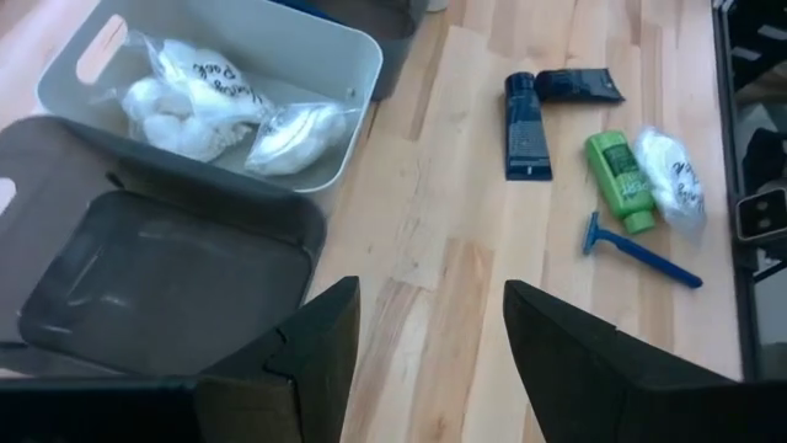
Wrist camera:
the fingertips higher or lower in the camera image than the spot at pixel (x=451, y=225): Lower
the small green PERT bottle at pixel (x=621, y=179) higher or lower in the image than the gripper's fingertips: Higher
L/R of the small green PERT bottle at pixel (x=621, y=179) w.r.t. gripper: Right
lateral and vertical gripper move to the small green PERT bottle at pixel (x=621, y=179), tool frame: 19.1 centimetres right, 2.8 centimetres down
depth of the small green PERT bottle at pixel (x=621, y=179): 35.7 centimetres
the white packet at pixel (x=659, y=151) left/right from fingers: 22.3 centimetres right
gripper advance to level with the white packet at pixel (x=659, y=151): 25.7 centimetres
